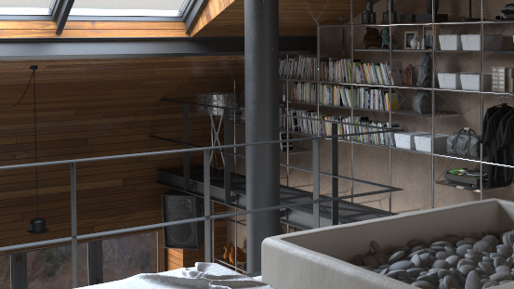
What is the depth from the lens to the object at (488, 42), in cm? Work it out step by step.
Edge pixels: (461, 42), (502, 42)
Actual size across the line of sight ≈ 34.7 cm
Apparent size = 502 - 461 = 41 px
Focal length ≈ 820 px
Depth = focal length · actual size / apparent size = 820 · 34.7 / 41 = 694.0 cm
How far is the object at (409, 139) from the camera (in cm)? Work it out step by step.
Edge pixels: (394, 135), (429, 134)
Actual size across the line of sight ≈ 33.0 cm
Apparent size = √((429 - 394)² + (135 - 134)²) = 35 px
Depth = focal length · actual size / apparent size = 820 · 33.0 / 35 = 773.1 cm
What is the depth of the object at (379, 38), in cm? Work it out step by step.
Edge pixels: (363, 38), (395, 38)
Actual size across the line of sight ≈ 31.2 cm
Apparent size = 395 - 363 = 32 px
Depth = focal length · actual size / apparent size = 820 · 31.2 / 32 = 799.5 cm
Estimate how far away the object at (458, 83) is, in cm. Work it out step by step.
Edge pixels: (438, 80), (479, 81)
Actual size across the line of sight ≈ 36.1 cm
Apparent size = √((479 - 438)² + (81 - 80)²) = 41 px
Depth = focal length · actual size / apparent size = 820 · 36.1 / 41 = 722.0 cm
